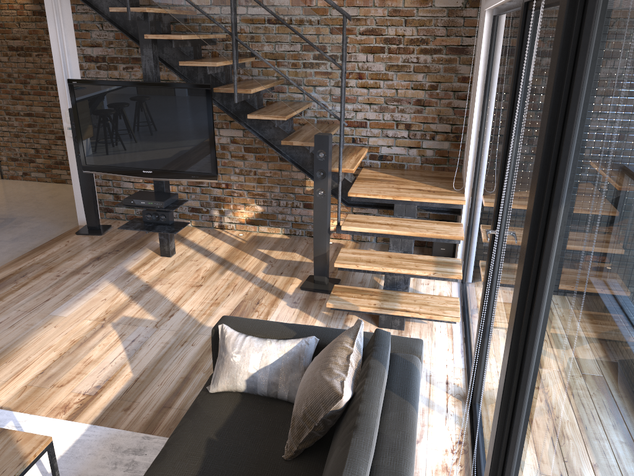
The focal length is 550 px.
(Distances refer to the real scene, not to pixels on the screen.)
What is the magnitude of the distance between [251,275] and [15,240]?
290 cm

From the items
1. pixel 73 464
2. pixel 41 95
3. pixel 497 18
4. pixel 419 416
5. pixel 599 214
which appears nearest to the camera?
pixel 599 214

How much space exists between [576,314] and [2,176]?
8638mm

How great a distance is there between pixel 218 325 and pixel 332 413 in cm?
81

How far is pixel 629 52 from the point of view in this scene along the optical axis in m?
1.04

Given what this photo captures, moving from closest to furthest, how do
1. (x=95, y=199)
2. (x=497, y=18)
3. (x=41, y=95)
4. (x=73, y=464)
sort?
1. (x=73, y=464)
2. (x=497, y=18)
3. (x=95, y=199)
4. (x=41, y=95)

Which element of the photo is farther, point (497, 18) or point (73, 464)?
point (497, 18)

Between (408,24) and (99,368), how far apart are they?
3.51 m

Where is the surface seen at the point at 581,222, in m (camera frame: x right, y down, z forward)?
(0.61, -0.06, 1.26)

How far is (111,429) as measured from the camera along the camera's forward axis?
278 cm

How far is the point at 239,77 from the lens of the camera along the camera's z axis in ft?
16.4

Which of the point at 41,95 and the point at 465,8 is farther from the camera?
the point at 41,95

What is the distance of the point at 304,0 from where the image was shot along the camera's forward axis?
464 cm

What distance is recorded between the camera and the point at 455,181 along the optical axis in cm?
458

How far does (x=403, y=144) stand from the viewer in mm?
4892

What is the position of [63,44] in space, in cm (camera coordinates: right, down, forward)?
(-242, -193, 524)

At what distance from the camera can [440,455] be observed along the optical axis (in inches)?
104

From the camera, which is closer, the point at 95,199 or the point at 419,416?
the point at 419,416

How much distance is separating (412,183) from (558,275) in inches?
123

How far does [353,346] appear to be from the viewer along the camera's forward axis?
7.31 ft

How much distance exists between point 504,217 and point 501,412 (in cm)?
100

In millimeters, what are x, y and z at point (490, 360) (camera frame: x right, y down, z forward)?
(809, 530, 2557)

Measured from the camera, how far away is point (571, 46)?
1.37 meters
